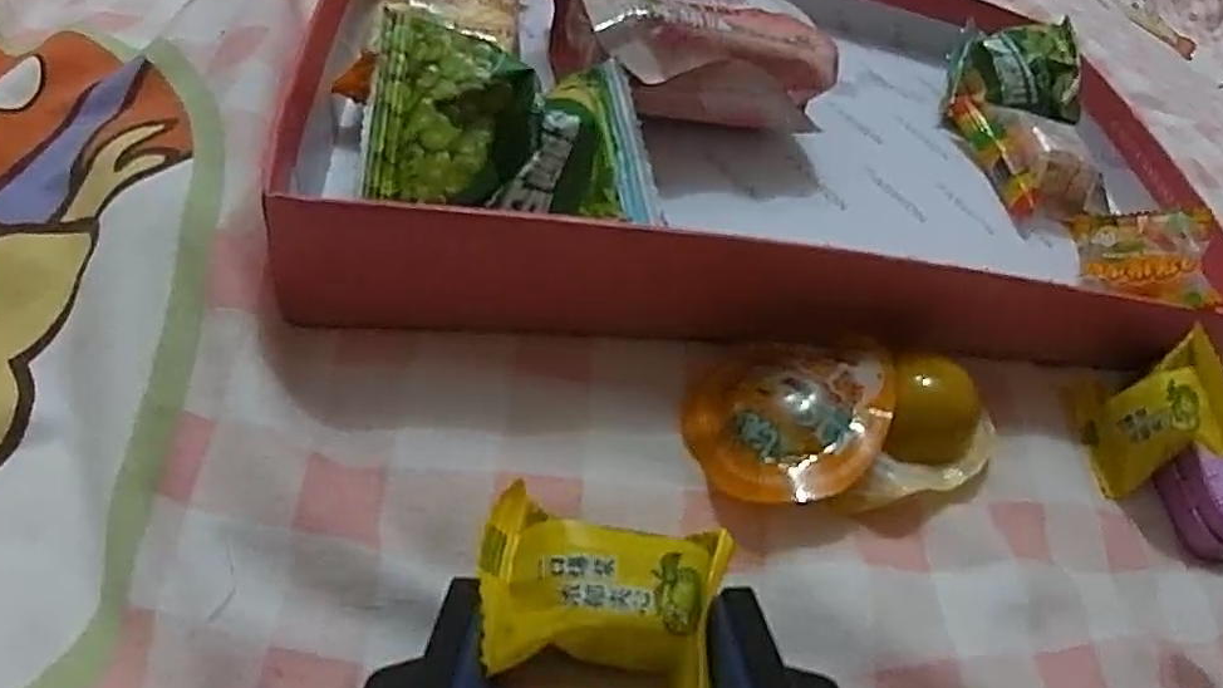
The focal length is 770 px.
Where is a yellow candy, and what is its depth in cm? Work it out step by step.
Pixel: (609, 595)
Opposite edges: (480, 573), (706, 617)
Span in pixels = √((706 - 480)² + (617 - 573)²) = 230 px
Real span ≈ 3.4 cm
Depth = focal length · real span / span in pixels = 770 · 3.4 / 230 = 11.4 cm
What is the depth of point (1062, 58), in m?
0.22
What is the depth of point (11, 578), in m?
0.10
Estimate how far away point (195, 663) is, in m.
0.10
